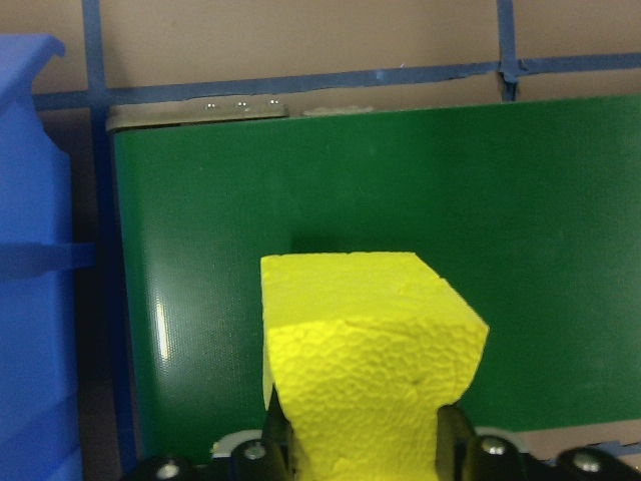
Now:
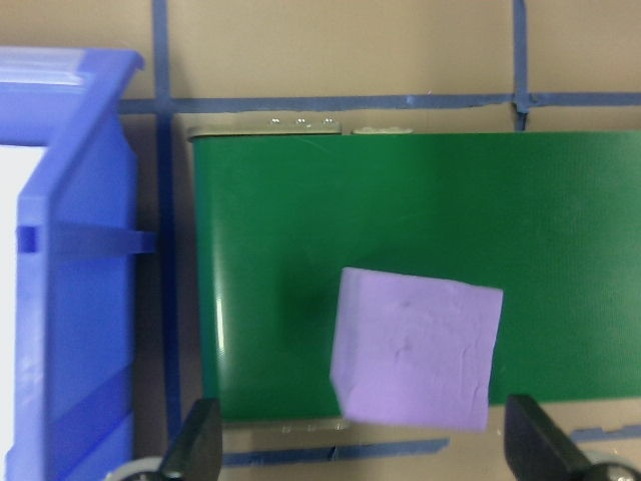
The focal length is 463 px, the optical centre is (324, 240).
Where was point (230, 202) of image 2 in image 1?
[159, 204]
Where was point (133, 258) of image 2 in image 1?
[69, 274]
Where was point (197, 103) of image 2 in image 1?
[137, 93]
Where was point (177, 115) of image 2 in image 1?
[114, 108]
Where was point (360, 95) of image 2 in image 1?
[321, 74]
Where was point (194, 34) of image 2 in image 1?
[129, 14]
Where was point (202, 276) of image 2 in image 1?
[132, 292]
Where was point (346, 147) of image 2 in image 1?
[293, 131]
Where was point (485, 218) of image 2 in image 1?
[466, 208]
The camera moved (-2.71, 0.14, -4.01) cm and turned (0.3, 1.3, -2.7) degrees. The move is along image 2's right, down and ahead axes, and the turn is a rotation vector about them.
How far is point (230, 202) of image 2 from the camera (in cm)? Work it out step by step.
Same point in image 1: (159, 204)
Lens distortion: small
Corrected for the turn = (159, 204) rotated by (-0.3, -1.3, 2.7) degrees = (149, 198)
Parallax in x = 149 − 230 = -81 px
Pixels from centre = 149 − 324 = -175 px
Depth = (focal length × move right − pixels from centre × move ahead) / parallax = (463 × (-2.71) − (-175) × (-4.01)) / (-81) = (-1254.73 − 701.75) / (-81) = -1956.48 / (-81) = 24.2 cm
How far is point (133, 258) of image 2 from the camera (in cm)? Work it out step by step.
Same point in image 1: (69, 274)
Lens distortion: small
Corrected for the turn = (69, 274) rotated by (-0.3, -1.3, 2.7) degrees = (54, 264)
Parallax in x = 54 − 133 = -79 px
Pixels from centre = 54 − 324 = -270 px
Depth = (focal length × move right − pixels from centre × move ahead) / parallax = (463 × (-2.71) − (-270) × (-4.01)) / (-79) = (-1254.73 − 1082.7) / (-79) = -2337.43 / (-79) = 29.6 cm
